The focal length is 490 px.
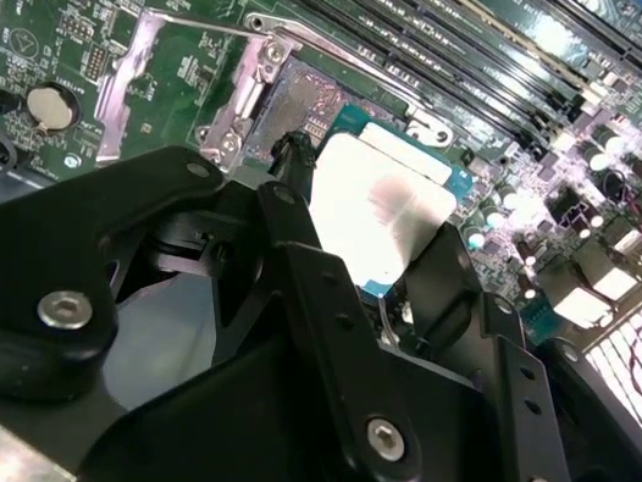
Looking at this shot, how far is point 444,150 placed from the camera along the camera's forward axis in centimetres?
22.3

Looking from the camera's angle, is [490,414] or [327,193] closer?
[490,414]

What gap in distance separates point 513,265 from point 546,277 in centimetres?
1.8

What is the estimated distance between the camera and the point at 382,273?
0.514 feet

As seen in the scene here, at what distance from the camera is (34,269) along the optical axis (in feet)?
0.214

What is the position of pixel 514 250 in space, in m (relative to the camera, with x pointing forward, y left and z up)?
(0.251, -0.101, -0.005)

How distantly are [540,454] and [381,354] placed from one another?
0.093ft

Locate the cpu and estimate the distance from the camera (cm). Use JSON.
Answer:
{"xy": [377, 216], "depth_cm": 14.5}

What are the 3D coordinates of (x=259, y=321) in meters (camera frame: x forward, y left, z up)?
(0.090, 0.011, -0.015)

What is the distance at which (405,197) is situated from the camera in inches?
5.55

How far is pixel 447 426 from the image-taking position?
3.06 inches

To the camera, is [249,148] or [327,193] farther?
[249,148]

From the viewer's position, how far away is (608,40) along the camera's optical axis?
18.8 cm

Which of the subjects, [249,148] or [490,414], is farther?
[249,148]

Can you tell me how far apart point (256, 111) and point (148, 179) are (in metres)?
0.129

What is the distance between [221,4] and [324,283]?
158 mm

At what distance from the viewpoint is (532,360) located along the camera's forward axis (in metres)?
0.096

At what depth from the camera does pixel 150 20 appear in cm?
14.8
